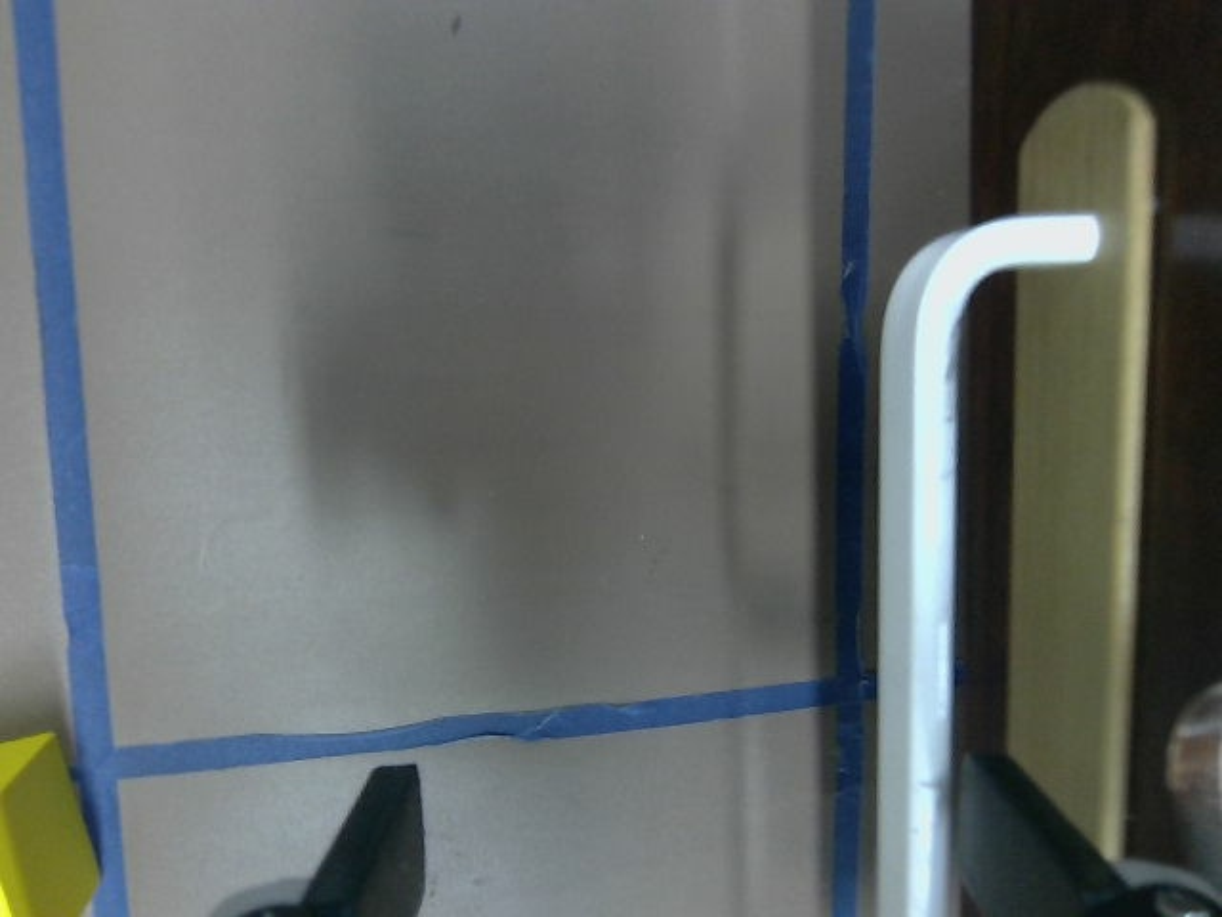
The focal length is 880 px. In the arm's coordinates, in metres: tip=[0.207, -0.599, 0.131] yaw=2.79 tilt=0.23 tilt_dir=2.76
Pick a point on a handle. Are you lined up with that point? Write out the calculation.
Handle: pixel (917, 575)
Where the gripper would land: (564, 594)
Offset right in the image ≈ 0.060 m
Offset up in the image ≈ 0.028 m
Image right, in the arm's axes = (cos(yaw), sin(yaw)) = (cos(2.79), sin(2.79)) = (-0.939, 0.344)
Image up, in the arm's axes = (-sin(yaw), cos(yaw)) = (-0.344, -0.939)
Move = offset right × image right + offset up × image up = 0.060 × (-0.939, 0.344) + 0.028 × (-0.344, -0.939) = (-0.066, -0.006) m
New position = tip + move = (0.207, -0.599) + (-0.066, -0.006) = (0.141, -0.605) m
Length of the move = √((-0.066)² + (-0.006)²) = 0.066 m
Lined up (within 0.02 m)? 0.066 ≥ 0.02, so no
